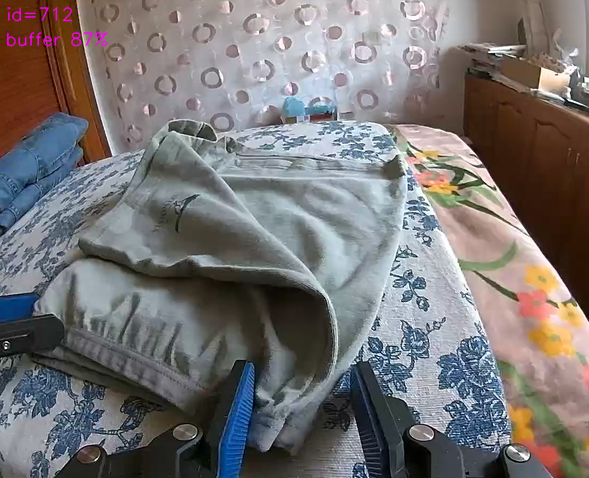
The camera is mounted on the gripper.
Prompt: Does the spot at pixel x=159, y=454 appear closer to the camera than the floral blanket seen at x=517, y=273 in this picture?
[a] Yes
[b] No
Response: a

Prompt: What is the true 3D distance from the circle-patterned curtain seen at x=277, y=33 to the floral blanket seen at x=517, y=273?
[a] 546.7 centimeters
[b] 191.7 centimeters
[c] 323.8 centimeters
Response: b

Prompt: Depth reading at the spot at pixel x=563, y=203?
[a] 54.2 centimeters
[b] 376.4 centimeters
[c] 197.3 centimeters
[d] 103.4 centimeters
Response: d

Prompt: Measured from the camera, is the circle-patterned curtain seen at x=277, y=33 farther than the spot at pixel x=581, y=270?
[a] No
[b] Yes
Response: b

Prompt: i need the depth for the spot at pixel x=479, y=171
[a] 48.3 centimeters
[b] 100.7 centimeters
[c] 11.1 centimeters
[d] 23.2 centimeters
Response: b

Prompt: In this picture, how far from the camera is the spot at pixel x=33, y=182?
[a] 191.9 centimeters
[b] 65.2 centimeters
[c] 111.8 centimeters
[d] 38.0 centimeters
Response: d

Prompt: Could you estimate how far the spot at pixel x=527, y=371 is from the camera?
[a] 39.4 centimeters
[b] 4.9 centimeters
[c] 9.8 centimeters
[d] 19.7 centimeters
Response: a

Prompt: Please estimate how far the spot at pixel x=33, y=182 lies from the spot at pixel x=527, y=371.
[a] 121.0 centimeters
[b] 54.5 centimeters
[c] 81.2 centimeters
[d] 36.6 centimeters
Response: c

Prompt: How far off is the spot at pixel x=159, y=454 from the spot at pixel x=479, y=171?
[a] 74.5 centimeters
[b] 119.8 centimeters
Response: b

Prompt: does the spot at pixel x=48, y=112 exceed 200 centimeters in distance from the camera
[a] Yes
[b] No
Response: b

